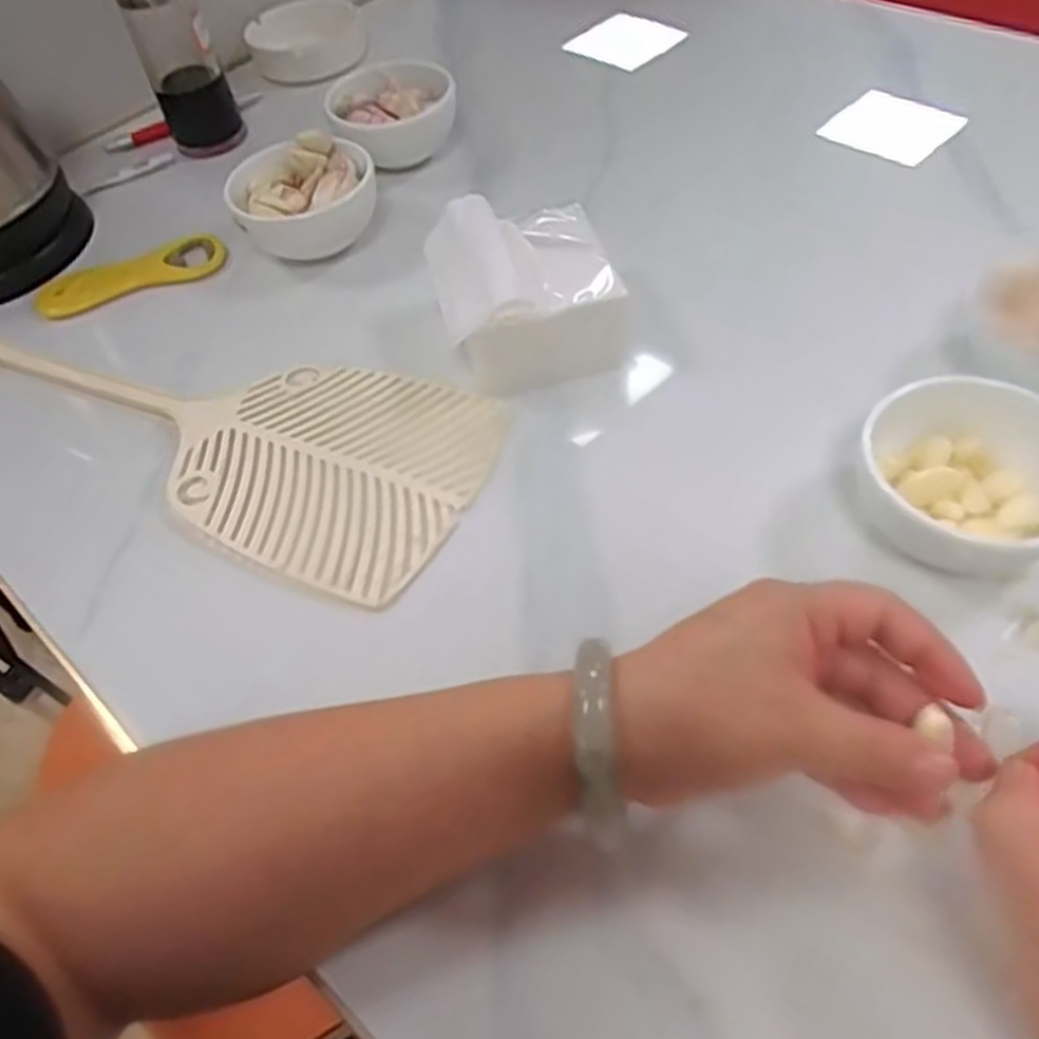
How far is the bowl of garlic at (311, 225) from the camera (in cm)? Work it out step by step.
Opposite edges: (223, 196), (377, 196)
Physical size ≈ 10.6 cm
Apparent size = 377 − 223 = 154 px
Focal length ≈ 820 px
Depth = focal length × physical size / apparent size = 820 × 10.6 / 154 = 56.4 cm
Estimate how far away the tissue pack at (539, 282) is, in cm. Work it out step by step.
Opposite edges: (435, 294), (628, 294)
Physical size ≈ 11.0 cm
Apparent size = 628 − 435 = 193 px
Depth = focal length × physical size / apparent size = 820 × 11.0 / 193 = 46.7 cm
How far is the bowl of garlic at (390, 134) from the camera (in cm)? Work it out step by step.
Opposite edges: (324, 108), (456, 108)
Physical size ≈ 10.2 cm
Apparent size = 456 − 324 = 132 px
Depth = focal length × physical size / apparent size = 820 × 10.2 / 132 = 63.4 cm
